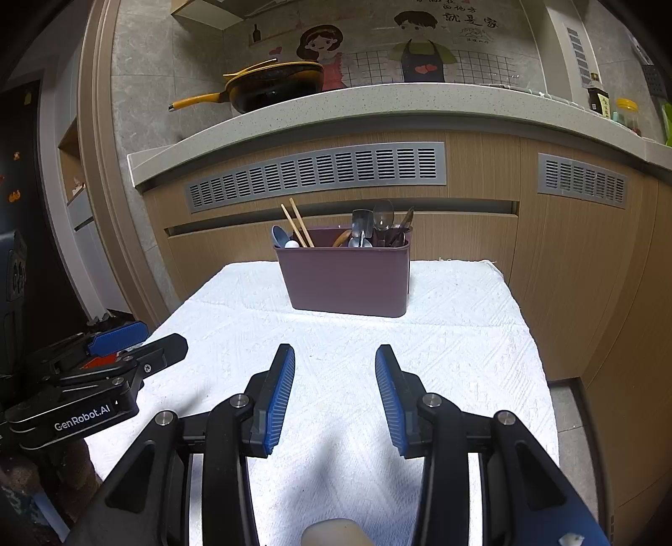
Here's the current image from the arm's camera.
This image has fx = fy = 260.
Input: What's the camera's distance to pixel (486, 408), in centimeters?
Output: 20.2 centimeters, roughly.
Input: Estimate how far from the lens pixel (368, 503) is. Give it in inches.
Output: It's roughly 5.9 inches from the lens.
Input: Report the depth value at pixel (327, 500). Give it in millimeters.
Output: The depth is 156 millimeters.
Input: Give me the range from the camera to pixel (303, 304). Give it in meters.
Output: 0.397 meters or so.
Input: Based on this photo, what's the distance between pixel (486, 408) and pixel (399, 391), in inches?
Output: Looks like 7.6 inches.
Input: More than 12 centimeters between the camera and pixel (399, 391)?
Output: No
